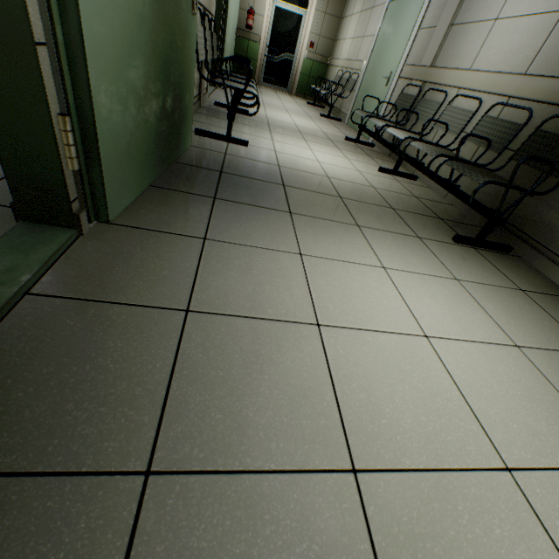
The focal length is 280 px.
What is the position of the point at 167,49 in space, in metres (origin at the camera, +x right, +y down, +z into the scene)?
(-0.60, -1.23, 1.49)

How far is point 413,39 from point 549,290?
4.40m

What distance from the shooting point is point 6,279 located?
0.89 meters

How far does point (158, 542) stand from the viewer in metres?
0.54

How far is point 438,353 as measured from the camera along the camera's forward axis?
115cm

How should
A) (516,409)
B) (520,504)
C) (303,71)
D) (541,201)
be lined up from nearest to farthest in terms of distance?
(520,504) → (516,409) → (541,201) → (303,71)

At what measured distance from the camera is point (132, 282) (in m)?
1.05

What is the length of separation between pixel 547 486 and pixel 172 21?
2.49 m

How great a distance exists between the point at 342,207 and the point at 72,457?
209cm

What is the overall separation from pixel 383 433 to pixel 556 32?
11.4 ft

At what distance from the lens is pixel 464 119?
9.86ft

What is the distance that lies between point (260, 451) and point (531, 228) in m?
2.75

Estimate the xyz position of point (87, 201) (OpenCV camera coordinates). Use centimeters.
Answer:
(-79, -32, 115)

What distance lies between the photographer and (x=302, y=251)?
60.2 inches

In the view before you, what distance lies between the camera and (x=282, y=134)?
12.7 feet

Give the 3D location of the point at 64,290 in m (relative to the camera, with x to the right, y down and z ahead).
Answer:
(-0.73, 0.04, 0.94)

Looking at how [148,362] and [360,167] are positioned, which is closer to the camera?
[148,362]

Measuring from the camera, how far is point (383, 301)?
1341 mm

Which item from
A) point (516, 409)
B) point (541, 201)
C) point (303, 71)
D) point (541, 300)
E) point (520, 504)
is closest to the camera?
point (520, 504)

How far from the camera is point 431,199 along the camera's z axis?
305 cm

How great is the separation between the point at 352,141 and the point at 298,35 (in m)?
6.07

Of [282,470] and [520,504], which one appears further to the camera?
[520,504]

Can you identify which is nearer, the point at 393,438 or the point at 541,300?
the point at 393,438
